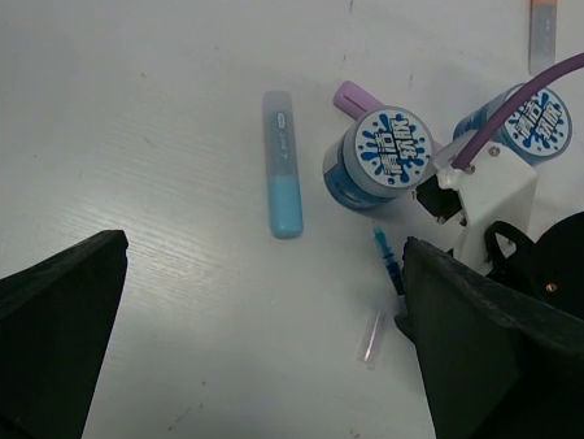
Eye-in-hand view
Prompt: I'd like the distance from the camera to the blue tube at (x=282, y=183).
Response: 39.1 cm

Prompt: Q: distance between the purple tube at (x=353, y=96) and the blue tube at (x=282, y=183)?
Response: 9.9 cm

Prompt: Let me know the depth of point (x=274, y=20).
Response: 43.2 cm

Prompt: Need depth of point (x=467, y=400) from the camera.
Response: 10.0 cm

